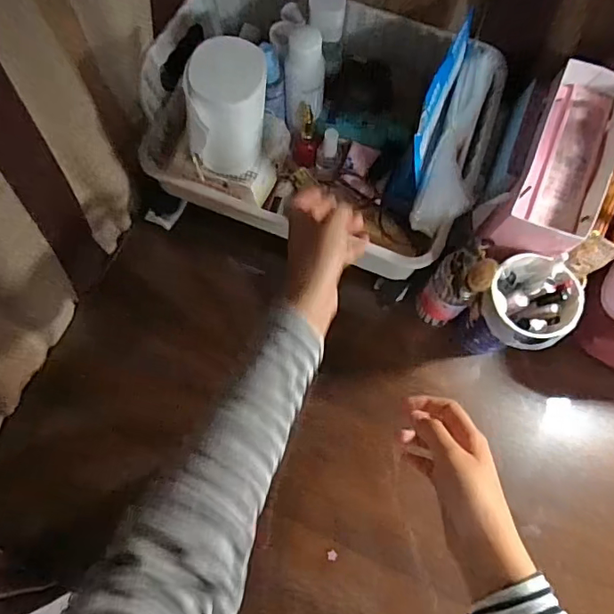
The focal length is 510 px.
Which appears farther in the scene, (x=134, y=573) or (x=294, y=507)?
(x=294, y=507)

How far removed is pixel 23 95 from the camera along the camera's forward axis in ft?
1.432

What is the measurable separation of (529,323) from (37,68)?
0.499 metres

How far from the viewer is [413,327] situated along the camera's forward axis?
0.688m

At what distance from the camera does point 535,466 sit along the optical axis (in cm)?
61.9

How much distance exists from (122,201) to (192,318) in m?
0.336

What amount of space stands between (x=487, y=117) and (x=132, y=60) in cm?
39.0

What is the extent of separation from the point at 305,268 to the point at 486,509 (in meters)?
0.224

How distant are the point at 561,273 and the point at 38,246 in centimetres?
49.4

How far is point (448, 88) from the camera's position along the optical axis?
576 millimetres

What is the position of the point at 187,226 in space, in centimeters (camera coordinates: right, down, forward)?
(-20.2, -13.6, 86.7)

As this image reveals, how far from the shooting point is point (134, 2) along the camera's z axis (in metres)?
0.505

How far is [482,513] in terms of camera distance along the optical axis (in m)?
0.364

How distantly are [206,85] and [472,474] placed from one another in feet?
1.332

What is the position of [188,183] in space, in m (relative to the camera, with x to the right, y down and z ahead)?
(-0.140, -0.146, 0.608)

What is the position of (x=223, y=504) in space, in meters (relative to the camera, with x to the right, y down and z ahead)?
(-0.056, 0.133, 0.345)

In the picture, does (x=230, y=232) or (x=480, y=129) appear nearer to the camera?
(x=480, y=129)

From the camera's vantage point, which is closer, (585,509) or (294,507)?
(585,509)

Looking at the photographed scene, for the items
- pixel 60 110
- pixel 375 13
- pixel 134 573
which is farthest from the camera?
pixel 375 13

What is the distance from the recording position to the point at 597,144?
1.719 feet

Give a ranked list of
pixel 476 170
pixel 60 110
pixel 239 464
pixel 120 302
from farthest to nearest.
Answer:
pixel 120 302, pixel 476 170, pixel 60 110, pixel 239 464

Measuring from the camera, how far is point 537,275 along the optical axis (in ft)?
1.730

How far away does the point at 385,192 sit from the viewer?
25.40 inches
